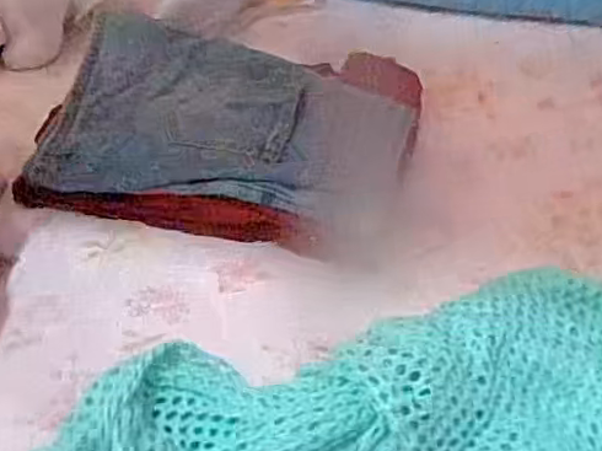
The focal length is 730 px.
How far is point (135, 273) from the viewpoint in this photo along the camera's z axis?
2.129 ft

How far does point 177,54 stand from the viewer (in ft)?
2.479

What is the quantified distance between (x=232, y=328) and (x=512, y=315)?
0.744 feet

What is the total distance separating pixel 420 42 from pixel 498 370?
1.574 feet

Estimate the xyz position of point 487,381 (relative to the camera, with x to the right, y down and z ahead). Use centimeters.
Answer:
(13.5, 11.3, 53.5)

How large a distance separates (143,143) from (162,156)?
2.6 centimetres

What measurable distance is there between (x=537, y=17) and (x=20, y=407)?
0.745 m

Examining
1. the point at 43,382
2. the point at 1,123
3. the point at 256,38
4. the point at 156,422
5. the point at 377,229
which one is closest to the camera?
the point at 156,422

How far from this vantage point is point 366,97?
2.356ft

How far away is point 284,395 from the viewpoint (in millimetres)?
515

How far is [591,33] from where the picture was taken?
2.944ft

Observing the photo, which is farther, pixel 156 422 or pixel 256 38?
pixel 256 38

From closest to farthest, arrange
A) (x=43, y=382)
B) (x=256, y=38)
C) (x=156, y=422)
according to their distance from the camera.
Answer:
(x=156, y=422)
(x=43, y=382)
(x=256, y=38)

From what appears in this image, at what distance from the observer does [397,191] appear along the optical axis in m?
0.666

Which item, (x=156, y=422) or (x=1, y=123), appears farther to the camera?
(x=1, y=123)

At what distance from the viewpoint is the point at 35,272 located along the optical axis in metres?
0.650

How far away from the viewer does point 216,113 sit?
2.311 ft

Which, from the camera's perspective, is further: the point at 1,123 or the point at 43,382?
the point at 1,123

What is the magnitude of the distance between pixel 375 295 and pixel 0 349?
316 millimetres

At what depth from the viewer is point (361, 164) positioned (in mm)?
672

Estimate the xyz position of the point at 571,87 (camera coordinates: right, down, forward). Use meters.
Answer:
(0.311, -0.158, 0.837)

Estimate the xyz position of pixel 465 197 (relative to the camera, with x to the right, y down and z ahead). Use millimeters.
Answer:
(161, -28, 719)

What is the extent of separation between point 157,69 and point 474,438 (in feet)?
1.518
